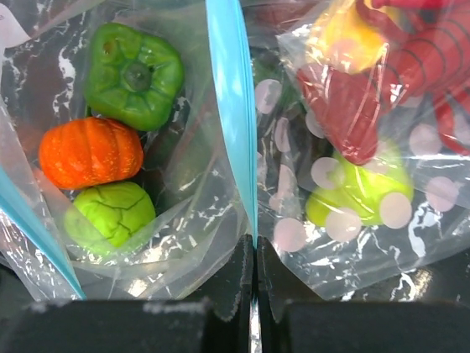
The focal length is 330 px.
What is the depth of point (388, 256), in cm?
30.4
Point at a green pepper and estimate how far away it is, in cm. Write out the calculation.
Pixel: (134, 81)
Edge pixels: (114, 118), (148, 34)
Apparent size = √((148 - 114)² + (118 - 34)²) = 91 px
Actual size ≈ 7.6 cm
Depth = focal length · actual size / apparent size = 330 · 7.6 / 91 = 27.6 cm
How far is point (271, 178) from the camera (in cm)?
25.6
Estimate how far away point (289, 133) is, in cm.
24.9
